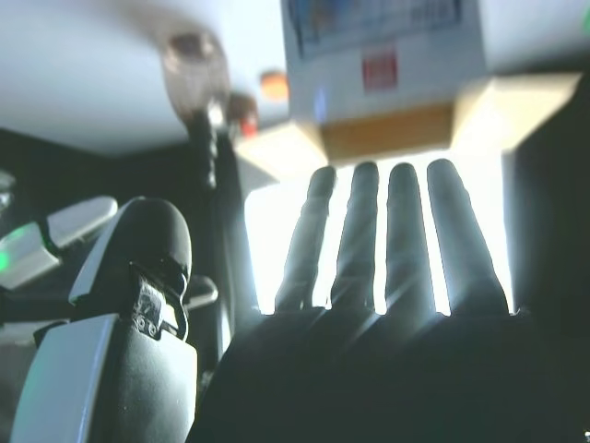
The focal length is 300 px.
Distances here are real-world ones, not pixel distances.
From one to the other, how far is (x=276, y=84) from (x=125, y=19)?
0.207 meters

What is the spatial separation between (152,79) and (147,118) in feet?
0.436

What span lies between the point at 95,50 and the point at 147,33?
0.248ft

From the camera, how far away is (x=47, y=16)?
293 millimetres

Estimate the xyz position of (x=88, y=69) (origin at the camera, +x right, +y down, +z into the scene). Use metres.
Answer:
(-0.293, -0.210, 0.385)

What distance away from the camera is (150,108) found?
1.640 feet

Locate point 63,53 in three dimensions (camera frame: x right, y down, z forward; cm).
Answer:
(-29.8, -21.2, 34.9)

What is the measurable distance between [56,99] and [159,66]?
19.3 centimetres

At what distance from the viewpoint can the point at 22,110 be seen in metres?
0.466

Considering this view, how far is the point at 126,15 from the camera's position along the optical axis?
0.305m

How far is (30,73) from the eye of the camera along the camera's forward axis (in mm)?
380

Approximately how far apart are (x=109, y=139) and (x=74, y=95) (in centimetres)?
18.3

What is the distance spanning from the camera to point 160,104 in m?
0.492

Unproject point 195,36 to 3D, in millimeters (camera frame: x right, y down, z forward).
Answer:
(-136, -225, 346)

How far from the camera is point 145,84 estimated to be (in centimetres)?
43.1

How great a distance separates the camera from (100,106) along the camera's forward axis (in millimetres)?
481

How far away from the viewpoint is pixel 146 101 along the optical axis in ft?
1.566
